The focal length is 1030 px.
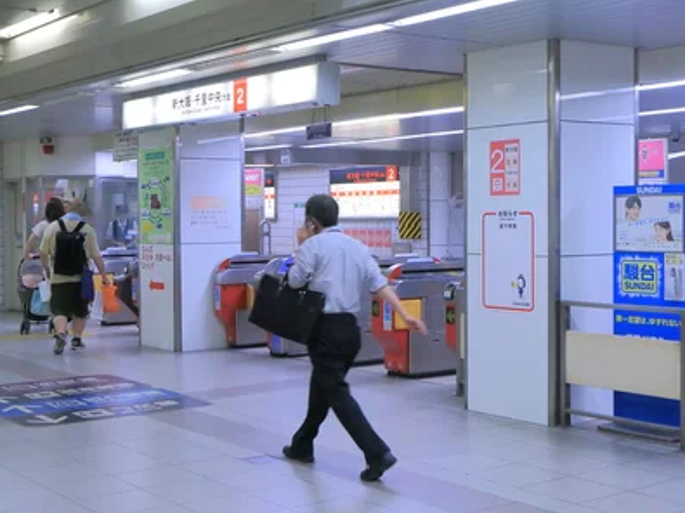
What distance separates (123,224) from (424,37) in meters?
10.1

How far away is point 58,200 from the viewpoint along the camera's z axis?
11030 millimetres

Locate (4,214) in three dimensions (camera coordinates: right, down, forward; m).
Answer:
(-5.41, -0.68, 16.27)

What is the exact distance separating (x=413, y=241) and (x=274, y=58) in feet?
34.9

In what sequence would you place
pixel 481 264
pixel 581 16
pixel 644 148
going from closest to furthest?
pixel 581 16 → pixel 481 264 → pixel 644 148

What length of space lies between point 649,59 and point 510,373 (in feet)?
9.97

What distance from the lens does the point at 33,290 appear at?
12.9 meters

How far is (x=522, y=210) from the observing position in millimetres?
7449

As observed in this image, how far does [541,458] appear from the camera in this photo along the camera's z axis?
6.43m

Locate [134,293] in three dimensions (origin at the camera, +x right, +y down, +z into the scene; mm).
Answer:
(-2686, 481, 13175)

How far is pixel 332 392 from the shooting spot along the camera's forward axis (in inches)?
229

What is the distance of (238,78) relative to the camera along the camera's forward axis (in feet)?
28.8

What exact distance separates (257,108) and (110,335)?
5.66 metres

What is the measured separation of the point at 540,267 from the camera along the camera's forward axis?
7329 millimetres

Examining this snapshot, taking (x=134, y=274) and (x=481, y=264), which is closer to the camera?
(x=481, y=264)

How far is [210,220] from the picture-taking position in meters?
11.5

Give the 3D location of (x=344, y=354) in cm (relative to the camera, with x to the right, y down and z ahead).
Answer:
(1, 56, 585)

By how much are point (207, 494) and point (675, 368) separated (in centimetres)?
315

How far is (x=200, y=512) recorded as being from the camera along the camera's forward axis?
5222mm

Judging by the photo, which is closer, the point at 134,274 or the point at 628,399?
the point at 628,399

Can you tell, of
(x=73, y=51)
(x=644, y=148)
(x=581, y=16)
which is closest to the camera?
(x=581, y=16)

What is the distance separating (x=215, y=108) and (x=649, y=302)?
4.15 metres
